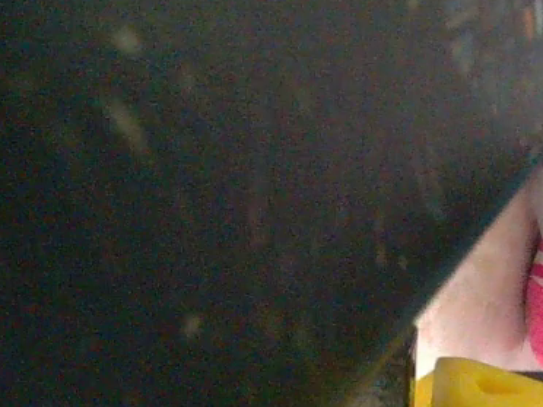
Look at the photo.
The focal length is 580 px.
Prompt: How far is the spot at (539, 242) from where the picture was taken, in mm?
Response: 285 mm

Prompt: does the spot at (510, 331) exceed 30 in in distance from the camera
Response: no

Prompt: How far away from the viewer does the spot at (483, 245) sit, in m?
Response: 0.234 m

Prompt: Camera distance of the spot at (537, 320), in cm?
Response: 25.9 cm

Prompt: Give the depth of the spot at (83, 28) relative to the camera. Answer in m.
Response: 0.036 m

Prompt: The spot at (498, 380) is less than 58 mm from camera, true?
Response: no

